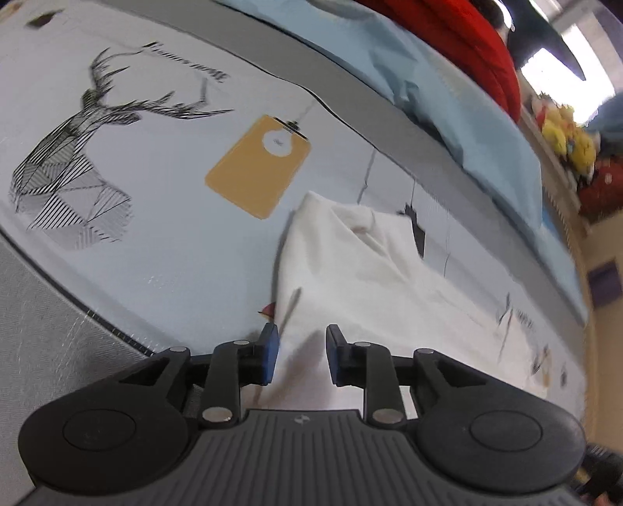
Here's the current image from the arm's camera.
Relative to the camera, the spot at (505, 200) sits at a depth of 47.6 cm.
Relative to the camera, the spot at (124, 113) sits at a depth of 19.6 cm.
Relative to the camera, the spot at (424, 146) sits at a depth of 42.1 cm.
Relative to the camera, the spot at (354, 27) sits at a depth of 40.3 cm.
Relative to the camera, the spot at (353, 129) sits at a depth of 34.1 cm.
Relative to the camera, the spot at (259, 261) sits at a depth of 21.1 cm.
